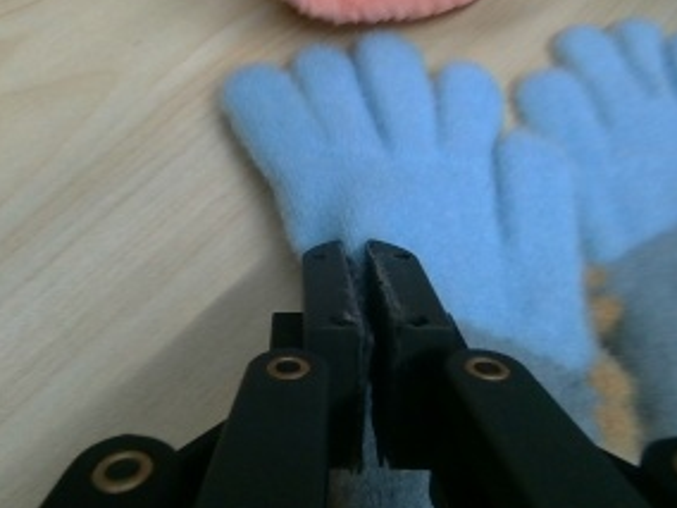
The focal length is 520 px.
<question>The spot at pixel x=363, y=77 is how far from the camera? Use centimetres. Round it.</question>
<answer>13</answer>
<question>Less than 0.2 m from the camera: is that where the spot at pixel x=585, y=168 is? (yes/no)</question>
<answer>Yes.</answer>
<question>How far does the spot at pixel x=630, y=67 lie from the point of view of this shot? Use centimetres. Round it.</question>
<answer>17</answer>
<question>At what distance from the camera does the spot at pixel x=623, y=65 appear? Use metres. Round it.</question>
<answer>0.17</answer>
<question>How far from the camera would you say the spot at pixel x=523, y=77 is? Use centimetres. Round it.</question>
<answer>16</answer>
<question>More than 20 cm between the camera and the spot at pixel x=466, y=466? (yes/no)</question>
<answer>No.</answer>
